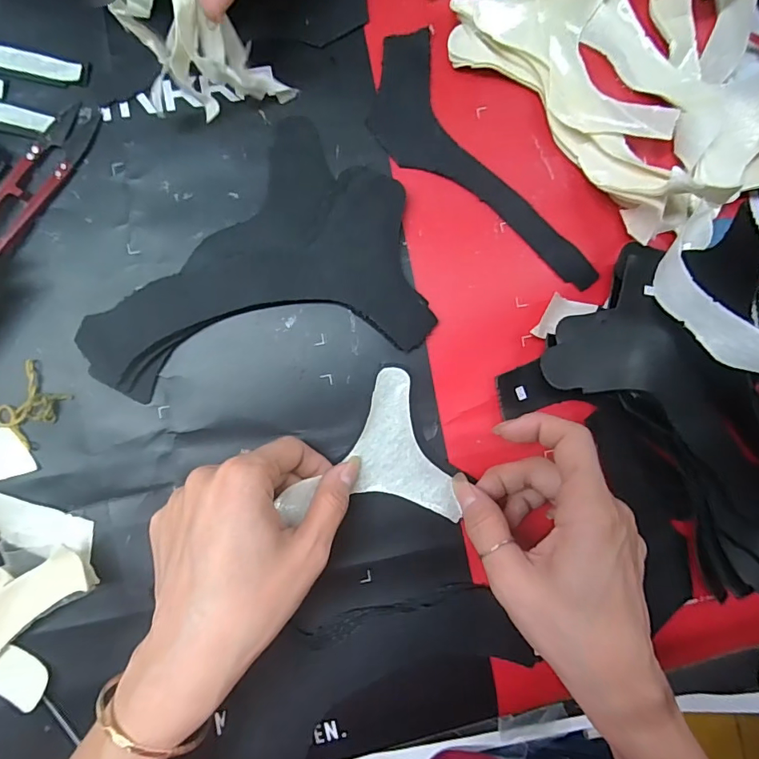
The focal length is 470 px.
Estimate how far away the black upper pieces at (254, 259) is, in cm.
26.7
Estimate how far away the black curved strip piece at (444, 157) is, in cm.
28.1
